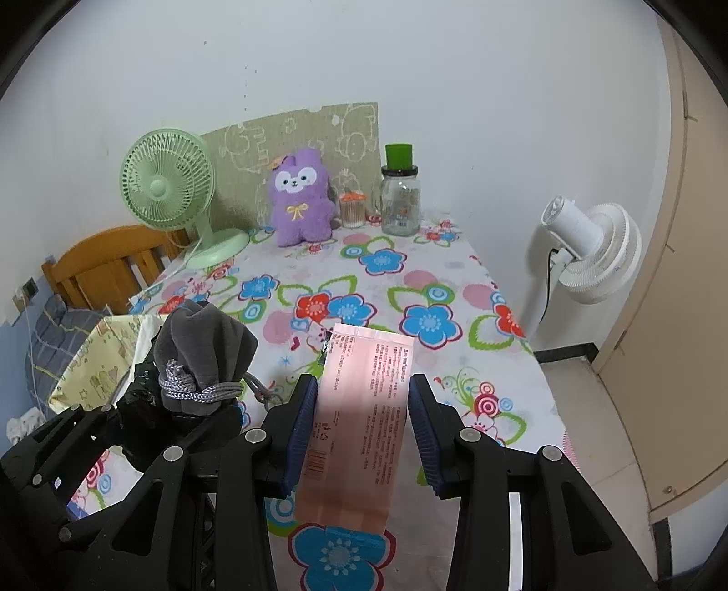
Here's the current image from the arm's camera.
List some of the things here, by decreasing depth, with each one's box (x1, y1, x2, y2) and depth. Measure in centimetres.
1. purple plush toy: [269, 148, 335, 247]; 53.7 cm
2. glass jar: [380, 167, 420, 237]; 50.4 cm
3. green fan: [120, 129, 249, 269]; 37.7 cm
4. gray drawstring pouch: [154, 300, 258, 416]; 10.6 cm

